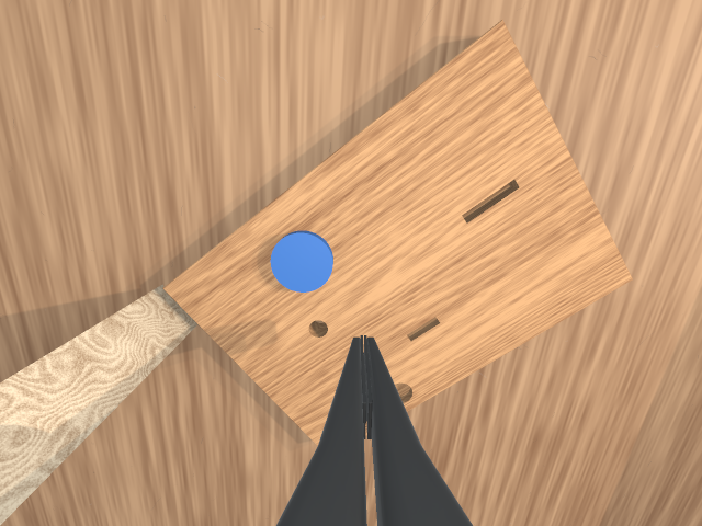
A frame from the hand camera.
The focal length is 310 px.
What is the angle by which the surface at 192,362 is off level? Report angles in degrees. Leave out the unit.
0
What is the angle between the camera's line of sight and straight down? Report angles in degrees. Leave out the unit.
17
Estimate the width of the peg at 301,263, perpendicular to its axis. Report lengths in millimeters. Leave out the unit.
32
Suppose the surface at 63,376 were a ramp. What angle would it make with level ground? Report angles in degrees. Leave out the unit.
90
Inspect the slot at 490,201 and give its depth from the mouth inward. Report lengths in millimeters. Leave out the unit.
9
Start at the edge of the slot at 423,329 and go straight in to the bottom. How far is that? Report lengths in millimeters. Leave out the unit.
5
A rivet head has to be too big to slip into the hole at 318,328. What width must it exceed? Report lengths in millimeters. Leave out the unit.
11
